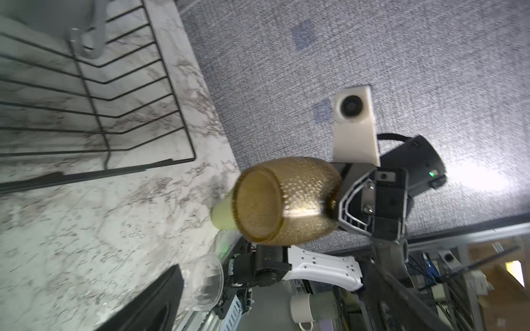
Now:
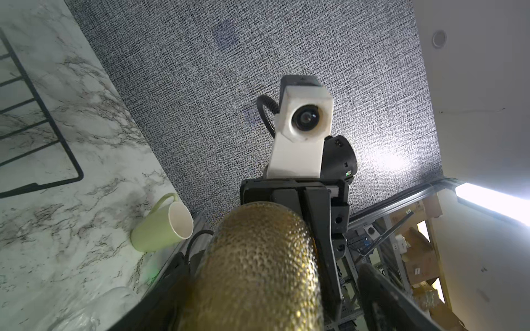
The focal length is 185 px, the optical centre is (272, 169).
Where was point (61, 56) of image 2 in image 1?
[175, 60]
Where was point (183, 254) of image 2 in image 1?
[246, 239]
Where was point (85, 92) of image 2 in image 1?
[188, 89]
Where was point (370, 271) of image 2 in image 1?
on the gripper
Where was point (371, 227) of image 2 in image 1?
[449, 254]
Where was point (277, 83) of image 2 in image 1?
[351, 82]
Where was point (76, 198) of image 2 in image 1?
[180, 175]
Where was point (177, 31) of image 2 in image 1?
[260, 34]
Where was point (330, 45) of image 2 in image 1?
[422, 38]
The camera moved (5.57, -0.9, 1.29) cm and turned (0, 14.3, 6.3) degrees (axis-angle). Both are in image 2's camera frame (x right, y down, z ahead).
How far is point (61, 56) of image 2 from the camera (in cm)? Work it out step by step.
Match in image 1: (175, 60)
Lens distortion: small, but non-square pixels can throw off triangulation
Depth ≈ 41.2 cm
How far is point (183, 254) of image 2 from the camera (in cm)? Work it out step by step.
Match in image 1: (246, 239)
Lens distortion: small, but non-square pixels can throw off triangulation
Depth ≈ 52.6 cm
